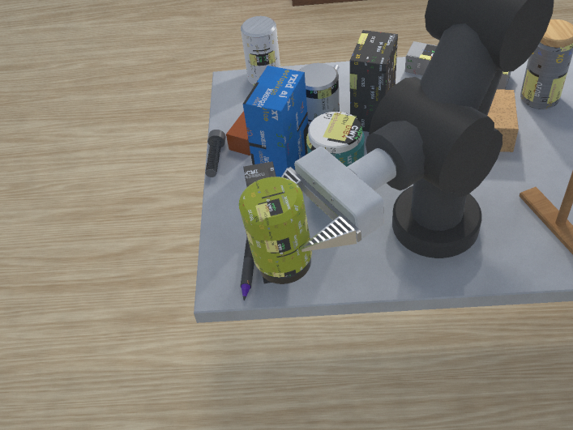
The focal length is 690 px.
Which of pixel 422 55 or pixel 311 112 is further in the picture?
pixel 422 55

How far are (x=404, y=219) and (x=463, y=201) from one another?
0.095 metres

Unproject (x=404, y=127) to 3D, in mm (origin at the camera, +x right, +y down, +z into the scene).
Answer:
(137, -101, 799)

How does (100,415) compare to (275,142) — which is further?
(100,415)

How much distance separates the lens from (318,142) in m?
1.032

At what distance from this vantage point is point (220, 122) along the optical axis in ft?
4.197

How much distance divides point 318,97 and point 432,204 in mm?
297

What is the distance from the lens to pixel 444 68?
0.806m

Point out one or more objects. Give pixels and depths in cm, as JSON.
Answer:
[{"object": "box", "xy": [277, 118], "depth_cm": 104.1}, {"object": "jar", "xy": [549, 65], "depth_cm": 115.9}, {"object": "can", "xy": [259, 46], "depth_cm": 126.1}, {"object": "bolt", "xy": [214, 151], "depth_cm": 119.3}]

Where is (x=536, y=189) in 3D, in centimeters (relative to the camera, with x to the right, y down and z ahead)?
(39.7, -4.1, 109.6)

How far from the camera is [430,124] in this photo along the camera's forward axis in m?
0.789

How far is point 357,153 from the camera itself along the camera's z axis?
3.430 ft

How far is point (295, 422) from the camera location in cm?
160.6

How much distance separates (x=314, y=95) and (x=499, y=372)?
34.99 inches

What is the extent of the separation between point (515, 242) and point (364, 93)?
35.0 cm

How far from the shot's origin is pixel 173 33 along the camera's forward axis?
2.699 metres

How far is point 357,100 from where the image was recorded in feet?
3.881
